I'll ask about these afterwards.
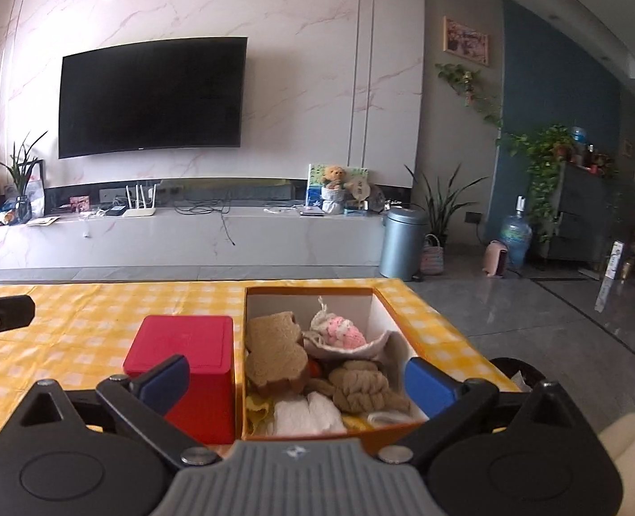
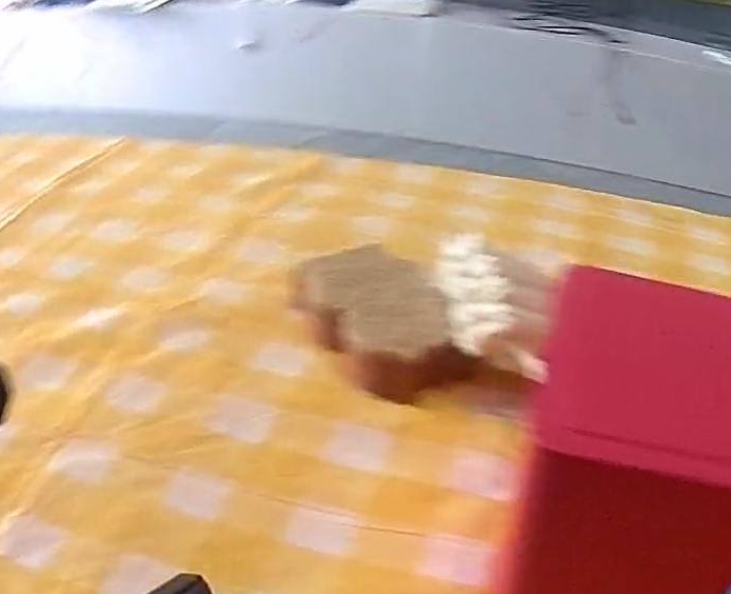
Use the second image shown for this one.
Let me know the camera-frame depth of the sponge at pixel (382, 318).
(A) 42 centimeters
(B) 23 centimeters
(A) 42 centimeters
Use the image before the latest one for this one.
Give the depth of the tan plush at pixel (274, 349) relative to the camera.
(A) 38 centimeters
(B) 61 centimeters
(A) 38 centimeters
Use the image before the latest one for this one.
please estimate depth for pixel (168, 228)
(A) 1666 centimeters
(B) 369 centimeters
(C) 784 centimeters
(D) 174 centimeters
(D) 174 centimeters
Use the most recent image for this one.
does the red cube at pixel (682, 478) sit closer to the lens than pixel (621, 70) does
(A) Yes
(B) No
(A) Yes
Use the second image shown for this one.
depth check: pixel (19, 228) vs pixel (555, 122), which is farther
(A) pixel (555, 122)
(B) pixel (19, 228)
(A) pixel (555, 122)
